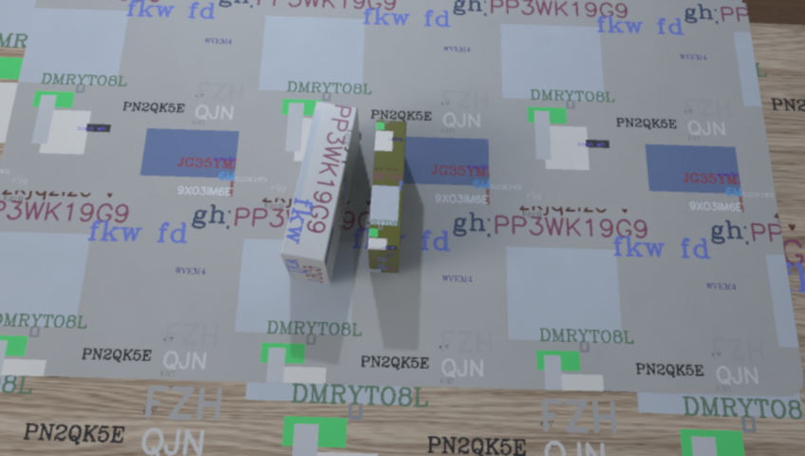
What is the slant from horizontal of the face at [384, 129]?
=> 0°
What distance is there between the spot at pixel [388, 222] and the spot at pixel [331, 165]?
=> 5.8 cm
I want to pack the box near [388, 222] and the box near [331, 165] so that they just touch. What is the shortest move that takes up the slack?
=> 1.5 cm
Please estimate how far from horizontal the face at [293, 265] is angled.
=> 90°
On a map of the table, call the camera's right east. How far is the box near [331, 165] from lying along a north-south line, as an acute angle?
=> 6°
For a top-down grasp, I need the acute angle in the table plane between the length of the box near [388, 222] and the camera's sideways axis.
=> 87°
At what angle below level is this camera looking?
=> 70°
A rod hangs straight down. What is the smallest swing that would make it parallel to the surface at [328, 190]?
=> 90°
